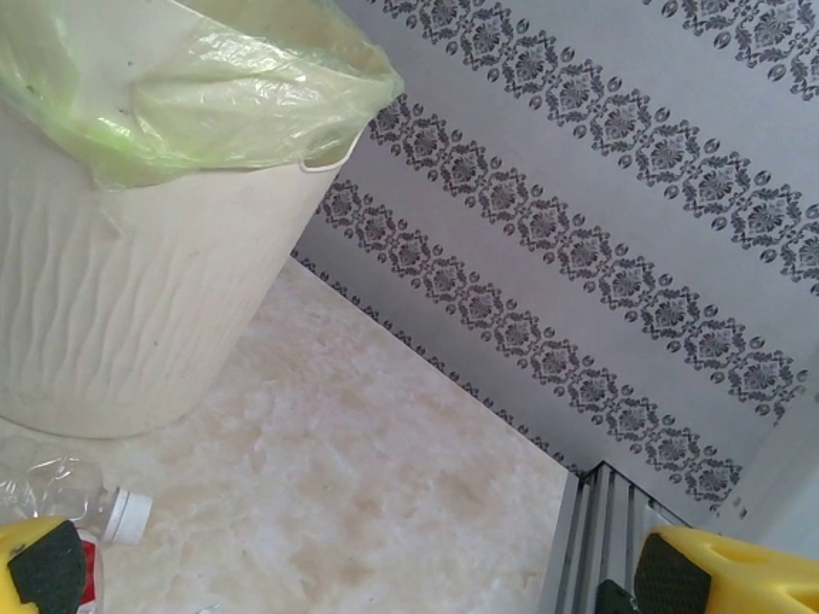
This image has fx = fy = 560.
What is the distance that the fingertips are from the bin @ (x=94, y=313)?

27 centimetres.

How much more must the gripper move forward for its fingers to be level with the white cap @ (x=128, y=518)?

18 centimetres.

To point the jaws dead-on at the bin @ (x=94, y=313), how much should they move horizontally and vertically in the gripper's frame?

Left 15 centimetres and down 5 centimetres.

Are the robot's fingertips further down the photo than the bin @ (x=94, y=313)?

Yes.

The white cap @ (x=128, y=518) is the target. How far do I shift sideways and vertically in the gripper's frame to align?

Left 13 centimetres and down 16 centimetres.

